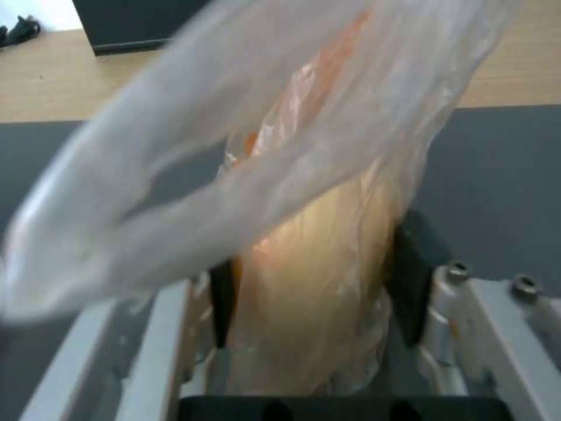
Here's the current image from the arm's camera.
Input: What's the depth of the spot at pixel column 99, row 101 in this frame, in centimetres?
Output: 28.6
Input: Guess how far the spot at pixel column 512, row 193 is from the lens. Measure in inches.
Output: 5.9
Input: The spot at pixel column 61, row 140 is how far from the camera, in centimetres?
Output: 23.8
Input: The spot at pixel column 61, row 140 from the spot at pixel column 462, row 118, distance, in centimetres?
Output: 31.2
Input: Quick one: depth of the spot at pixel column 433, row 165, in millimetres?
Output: 169
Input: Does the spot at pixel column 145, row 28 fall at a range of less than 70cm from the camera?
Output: Yes.
